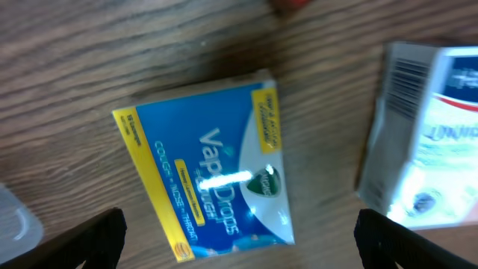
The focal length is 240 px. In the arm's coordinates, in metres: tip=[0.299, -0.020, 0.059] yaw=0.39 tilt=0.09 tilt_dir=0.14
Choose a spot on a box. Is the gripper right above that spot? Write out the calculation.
Box: pixel (419, 183)
Spot straight below the gripper: (230, 166)
Error right in the picture: about 0.103 m
Error up in the picture: about -0.010 m
Picture right, in the arm's axes = (cos(yaw), sin(yaw)) = (cos(0.39), sin(0.39)) = (0.925, 0.380)
Picture up, in the arm's axes = (-sin(yaw), cos(yaw)) = (-0.380, 0.925)
Move = error right * picture right + error up * picture up = 0.103 * (0.925, 0.380) + (-0.010) * (-0.380, 0.925) = (0.099, 0.030) m
Target = tip + move = (0.299, -0.020) + (0.099, 0.030) = (0.398, 0.010) m
Distance to move = sqrt(0.099^2 + 0.030^2) = 0.103 m
Lined up (within 0.02 m)? 0.103 >= 0.02, so no
